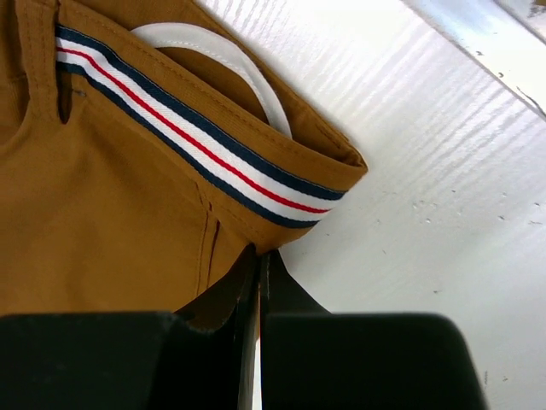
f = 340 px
Q: Find the distance between point x=479, y=225 and the camera. Give it in centimeters.
A: 13.5
Q: which one is more distant point x=381, y=257 or point x=301, y=145
A: point x=381, y=257
Q: Which sits closer to the camera, point x=119, y=43 or point x=393, y=47, in this frame?
A: point x=393, y=47
Q: Quick one: depth of point x=363, y=244? Give it in centimeters.
A: 15.5
Q: What's the distance to point x=238, y=107 from the camera position? Give it in centimeters.
A: 12.6
Q: how far is point x=479, y=225 from point x=381, y=257 in real life
Give it in centimeters.
A: 4.2
